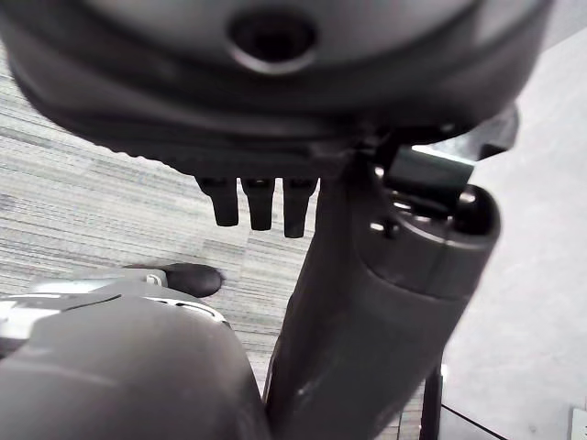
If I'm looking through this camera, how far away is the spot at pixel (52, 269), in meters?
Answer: 0.516 m
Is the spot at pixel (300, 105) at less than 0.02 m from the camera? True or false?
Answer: false
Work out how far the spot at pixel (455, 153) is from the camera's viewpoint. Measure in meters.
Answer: 0.037 m
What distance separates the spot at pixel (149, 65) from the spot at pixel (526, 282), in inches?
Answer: 29.4 in
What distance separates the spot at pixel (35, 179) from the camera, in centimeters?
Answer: 51.7 cm
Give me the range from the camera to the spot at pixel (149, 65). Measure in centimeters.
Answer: 3.2 cm
